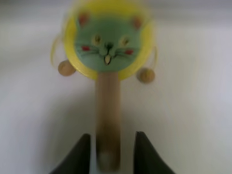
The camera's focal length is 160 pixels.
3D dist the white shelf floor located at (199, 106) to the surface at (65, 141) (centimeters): 11
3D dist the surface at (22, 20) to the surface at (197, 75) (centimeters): 17
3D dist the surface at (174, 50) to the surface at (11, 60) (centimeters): 15
